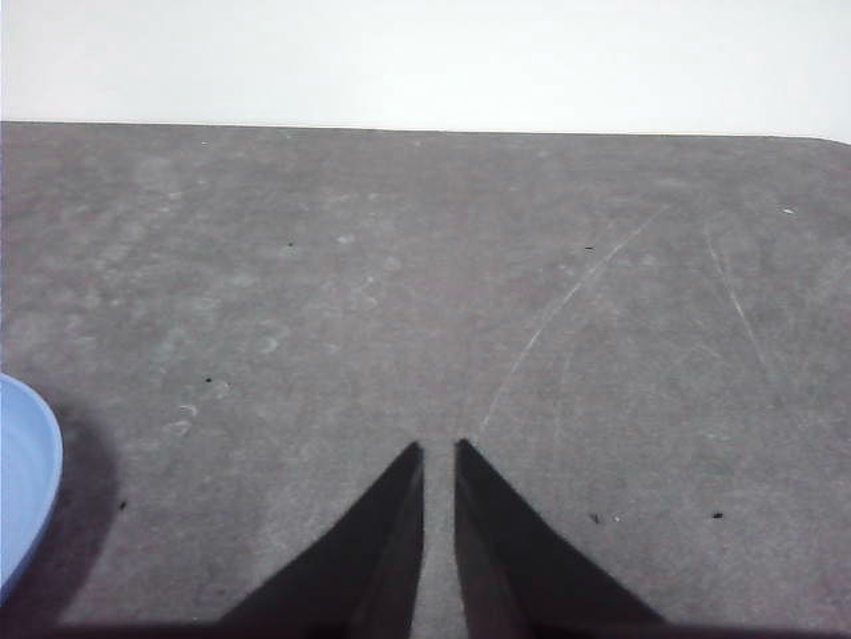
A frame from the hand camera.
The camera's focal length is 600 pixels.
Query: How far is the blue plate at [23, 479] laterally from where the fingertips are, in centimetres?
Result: left 17.3
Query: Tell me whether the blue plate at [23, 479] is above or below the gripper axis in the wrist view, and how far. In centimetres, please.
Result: down 8.1
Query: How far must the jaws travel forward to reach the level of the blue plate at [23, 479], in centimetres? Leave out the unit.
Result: 10.5
